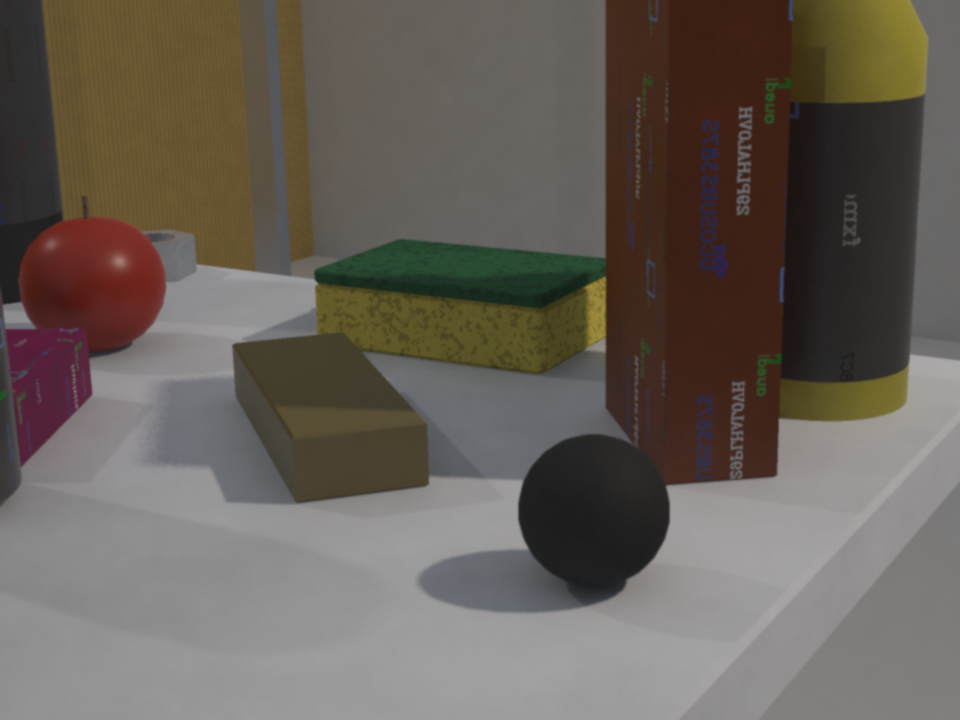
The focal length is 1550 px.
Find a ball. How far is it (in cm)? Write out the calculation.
Position in the image: (594, 510)
Edges: (594, 434), (594, 586)
Span in pixels = 586 - 434 = 152 px
Actual span: about 4.2 cm
Depth = focal length * actual span / span in pixels = 1550 * 4.2 / 152 = 42.8 cm
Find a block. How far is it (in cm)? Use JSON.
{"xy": [329, 417], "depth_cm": 51.5}
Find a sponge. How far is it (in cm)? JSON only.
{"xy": [465, 304], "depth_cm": 64.4}
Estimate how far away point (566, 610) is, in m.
0.423
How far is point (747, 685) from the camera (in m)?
0.408
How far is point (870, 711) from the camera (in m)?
2.140
